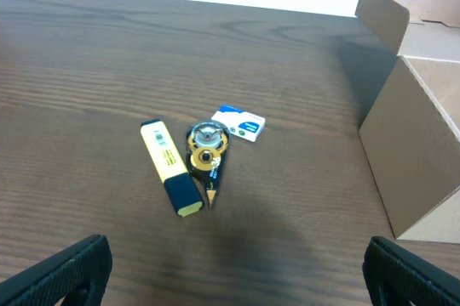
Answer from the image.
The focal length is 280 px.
Question: Fingertips: closer than 0.08 metres to the yellow highlighter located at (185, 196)? Answer in JSON.
Answer: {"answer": false}

